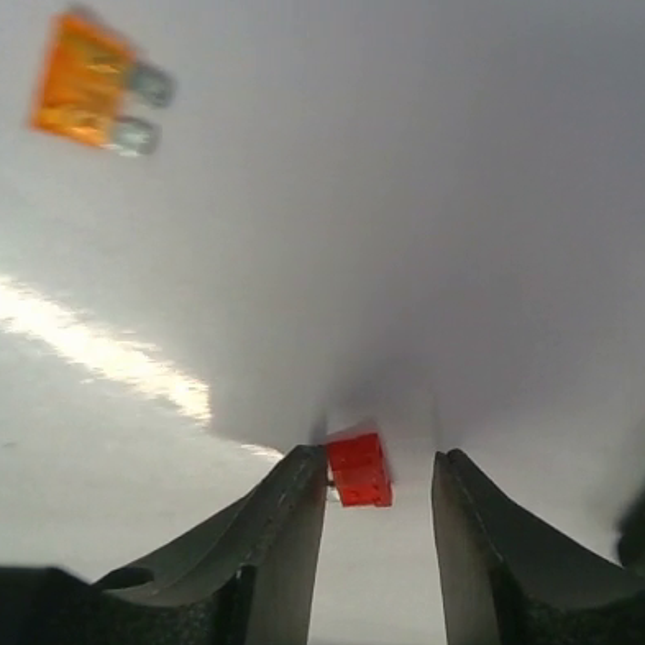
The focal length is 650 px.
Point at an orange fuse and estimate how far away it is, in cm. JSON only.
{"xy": [97, 81], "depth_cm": 10.9}
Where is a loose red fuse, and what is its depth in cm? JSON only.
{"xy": [360, 470], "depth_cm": 15.1}
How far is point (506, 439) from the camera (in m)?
0.158
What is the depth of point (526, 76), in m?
0.119
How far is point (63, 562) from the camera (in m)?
0.158
